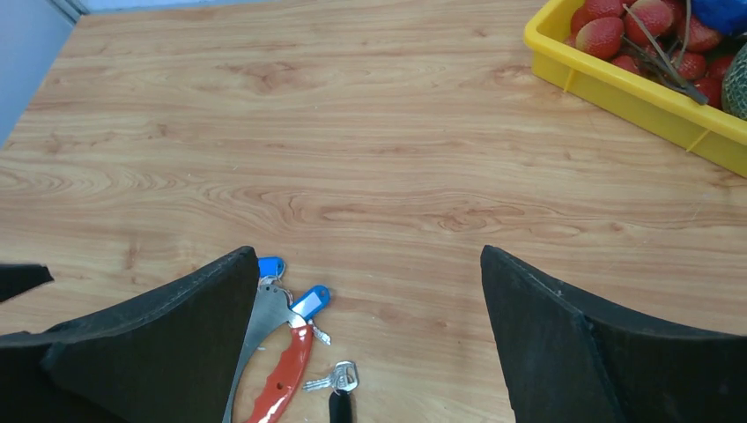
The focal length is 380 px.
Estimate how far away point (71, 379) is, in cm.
5.8
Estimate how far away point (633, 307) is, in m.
0.315
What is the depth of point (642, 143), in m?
0.370
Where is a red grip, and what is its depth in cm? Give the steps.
Location: (284, 379)
Edges: (273, 371), (299, 384)
Span in the image = √((299 - 273)² + (384 - 371)²) = 29 px
Physical span ≈ 2.8 cm
Depth = focal length × physical span / span in the image = 380 × 2.8 / 29 = 36.7 cm
